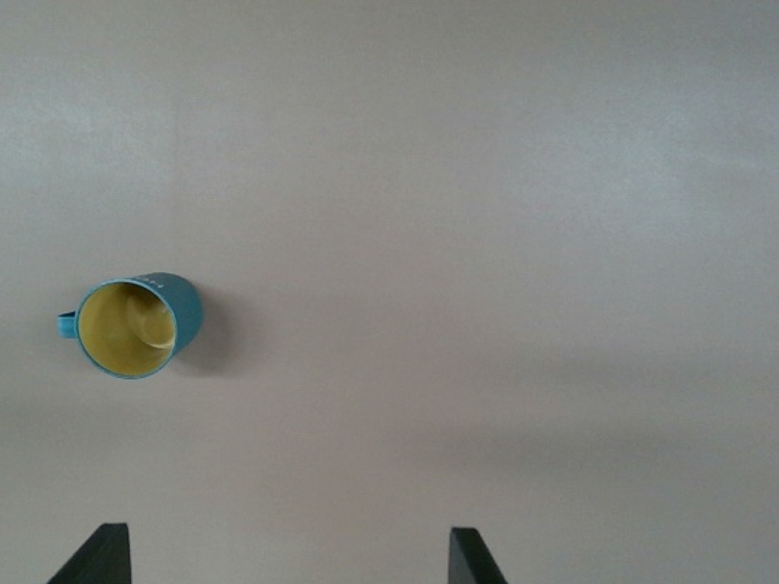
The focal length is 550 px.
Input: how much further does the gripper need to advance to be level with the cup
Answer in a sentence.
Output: Ignoring sideways offset, the cup is ahead of the fingertips along the gripper's axis by 14.5 in.
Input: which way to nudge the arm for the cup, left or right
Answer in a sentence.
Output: To grasp the cup, the jaws have to slide left.
